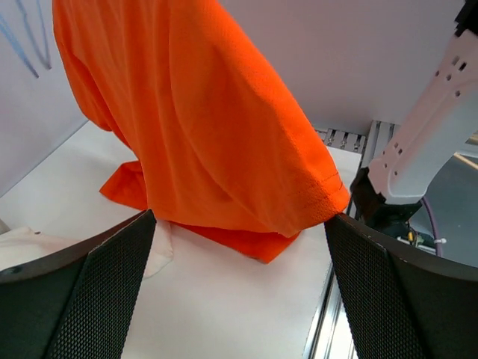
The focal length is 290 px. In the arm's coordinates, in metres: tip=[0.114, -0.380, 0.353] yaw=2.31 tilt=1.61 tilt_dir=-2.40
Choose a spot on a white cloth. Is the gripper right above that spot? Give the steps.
White cloth: pixel (22, 244)
Going straight down, the gripper lands at: (263, 356)
Error right in the image: about -0.342 m
Error up in the image: about 0.125 m
Image right, in the arm's axes = (cos(yaw), sin(yaw)) = (cos(2.31), sin(2.31)) = (-0.674, 0.739)
Image up, in the arm's axes = (-sin(yaw), cos(yaw)) = (-0.739, -0.674)
Move = error right * image right + error up * image up = -0.342 * (-0.674, 0.739) + 0.125 * (-0.739, -0.674) = (0.138, -0.337) m
Target = tip + move = (0.114, -0.380) + (0.138, -0.337) = (0.252, -0.717) m
Distance to move = sqrt(0.138^2 + (-0.337)^2) = 0.364 m
Lined up (within 0.02 m)? 0.364 >= 0.02, so no
